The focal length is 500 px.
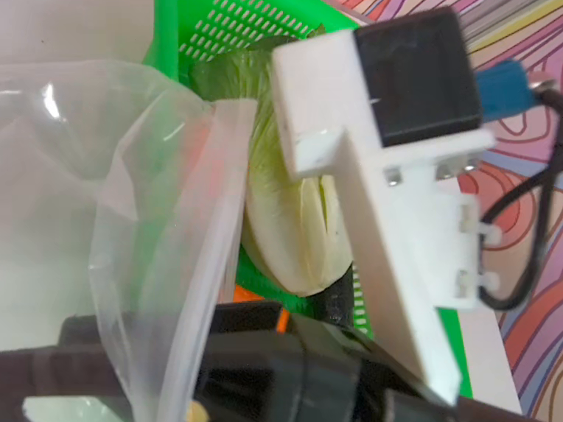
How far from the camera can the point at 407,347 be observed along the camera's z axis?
12.5 centimetres

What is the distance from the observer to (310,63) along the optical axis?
0.13 metres

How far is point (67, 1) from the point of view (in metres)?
0.36

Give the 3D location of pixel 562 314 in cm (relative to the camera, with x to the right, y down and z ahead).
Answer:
(32.3, 11.6, 70.7)

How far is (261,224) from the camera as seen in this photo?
363 mm

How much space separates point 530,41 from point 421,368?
2.472 feet

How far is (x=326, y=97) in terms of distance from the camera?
0.13 metres

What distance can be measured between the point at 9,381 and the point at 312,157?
93 millimetres

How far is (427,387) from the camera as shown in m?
0.12

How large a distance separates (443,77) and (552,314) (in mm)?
663

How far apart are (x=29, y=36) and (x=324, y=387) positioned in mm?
332

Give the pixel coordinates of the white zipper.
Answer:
[199, 306]

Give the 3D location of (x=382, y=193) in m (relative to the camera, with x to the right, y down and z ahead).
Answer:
(0.022, -0.004, 0.129)

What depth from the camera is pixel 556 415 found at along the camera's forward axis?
69.8 cm

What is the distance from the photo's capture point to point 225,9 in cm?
38.6
